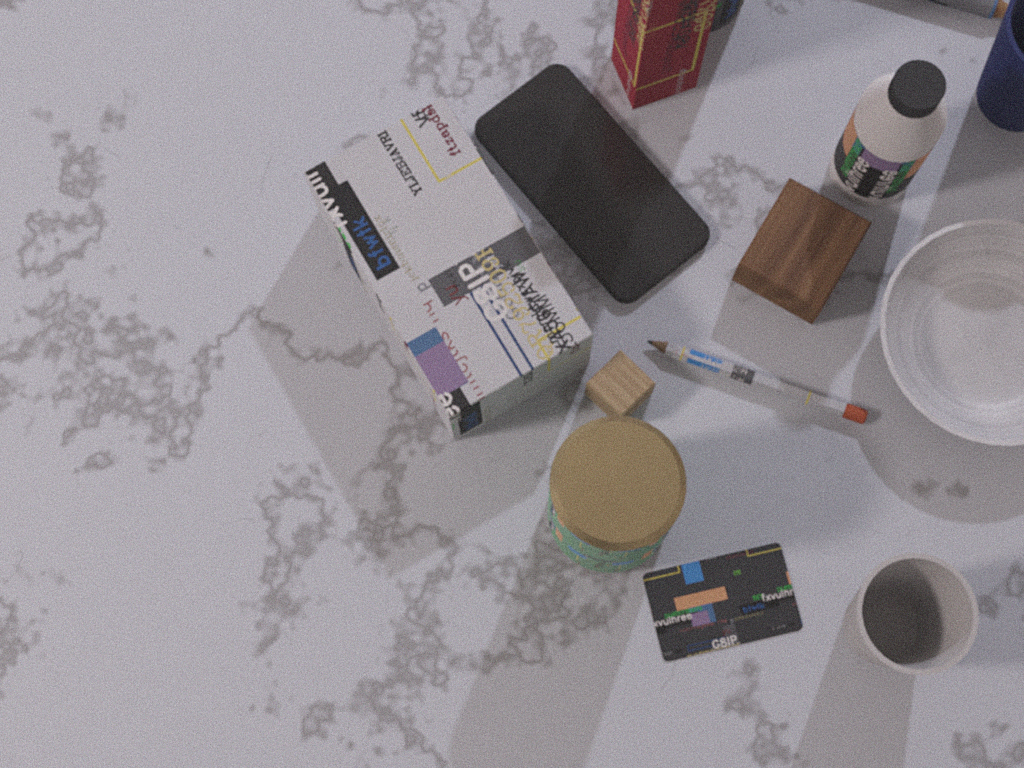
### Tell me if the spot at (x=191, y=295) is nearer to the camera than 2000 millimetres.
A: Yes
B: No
A: Yes

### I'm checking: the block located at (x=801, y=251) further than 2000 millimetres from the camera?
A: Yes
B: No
B: No

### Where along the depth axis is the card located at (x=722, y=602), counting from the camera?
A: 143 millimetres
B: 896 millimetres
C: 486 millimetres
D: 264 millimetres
B: 896 millimetres

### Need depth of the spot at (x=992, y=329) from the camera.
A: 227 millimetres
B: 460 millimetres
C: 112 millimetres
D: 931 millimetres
D: 931 millimetres

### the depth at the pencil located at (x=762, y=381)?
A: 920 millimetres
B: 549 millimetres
A: 920 millimetres

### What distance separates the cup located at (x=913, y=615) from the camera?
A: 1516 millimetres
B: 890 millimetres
B: 890 millimetres

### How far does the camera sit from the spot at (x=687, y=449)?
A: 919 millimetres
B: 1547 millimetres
A: 919 millimetres

